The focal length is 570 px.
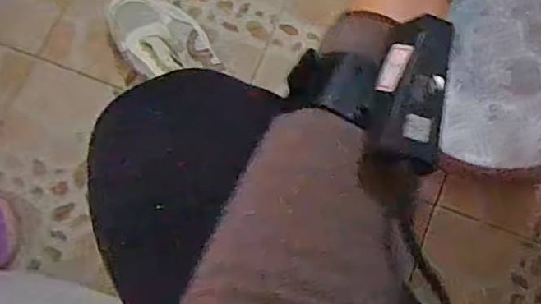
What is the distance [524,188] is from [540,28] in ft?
0.694

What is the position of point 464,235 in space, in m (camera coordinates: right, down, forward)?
(0.248, 0.108, 0.703)

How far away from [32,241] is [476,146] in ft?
1.974

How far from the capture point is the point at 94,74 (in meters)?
0.858

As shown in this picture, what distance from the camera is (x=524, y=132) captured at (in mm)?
681

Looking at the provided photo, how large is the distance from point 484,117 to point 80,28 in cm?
57.7

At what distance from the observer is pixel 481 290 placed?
703mm

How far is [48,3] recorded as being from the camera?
87.8cm

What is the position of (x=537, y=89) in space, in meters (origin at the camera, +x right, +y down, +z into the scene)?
(0.345, -0.078, 0.677)

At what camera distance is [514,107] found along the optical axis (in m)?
0.681

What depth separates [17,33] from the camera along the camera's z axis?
888 mm

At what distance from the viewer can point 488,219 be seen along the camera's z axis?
0.701 metres

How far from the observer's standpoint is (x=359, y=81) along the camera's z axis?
0.948ft

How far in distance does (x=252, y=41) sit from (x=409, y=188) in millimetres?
551

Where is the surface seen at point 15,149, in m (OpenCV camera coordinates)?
(-0.326, -0.010, 0.863)

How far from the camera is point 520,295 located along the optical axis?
69.7cm

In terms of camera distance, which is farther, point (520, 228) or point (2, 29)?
point (2, 29)

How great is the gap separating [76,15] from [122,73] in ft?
0.356

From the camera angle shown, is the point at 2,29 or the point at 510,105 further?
the point at 2,29

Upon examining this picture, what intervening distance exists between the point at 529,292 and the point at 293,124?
1.808ft
